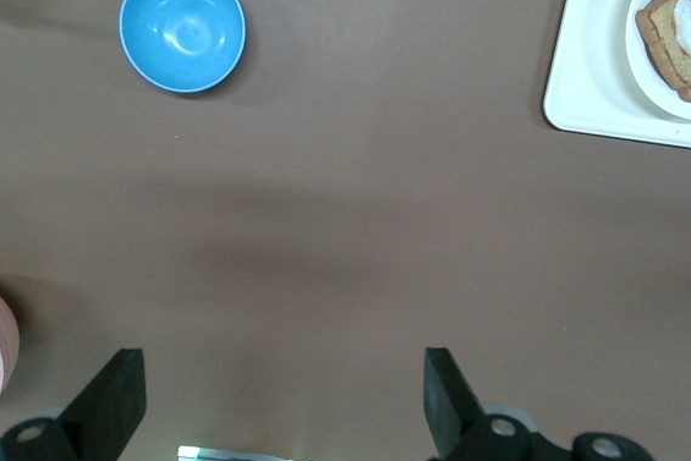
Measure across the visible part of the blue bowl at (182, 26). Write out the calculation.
Real size ≈ 13.5 cm
Edges: (120, 27), (245, 27)
Apparent size = 245 − 120 = 125 px
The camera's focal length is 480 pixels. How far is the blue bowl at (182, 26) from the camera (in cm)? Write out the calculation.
Distance from the camera = focal length × real size ÷ apparent size = 480 × 13.5 ÷ 125 = 51.8 cm
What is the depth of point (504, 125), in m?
0.594
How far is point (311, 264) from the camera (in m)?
0.620
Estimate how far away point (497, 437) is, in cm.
10.0
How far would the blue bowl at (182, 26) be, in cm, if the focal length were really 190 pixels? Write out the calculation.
Distance from the camera = focal length × real size ÷ apparent size = 190 × 13.5 ÷ 125 = 20.5 cm
